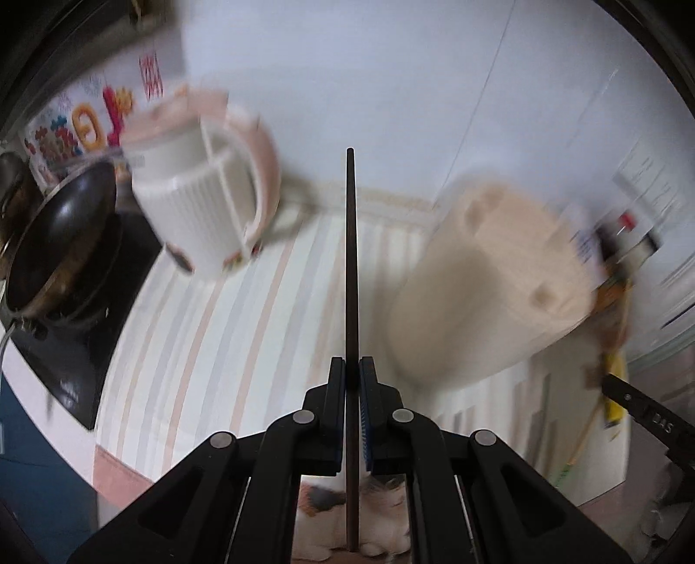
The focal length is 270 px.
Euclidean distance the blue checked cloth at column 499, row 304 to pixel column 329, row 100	No blue checked cloth in this image
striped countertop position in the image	column 209, row 347
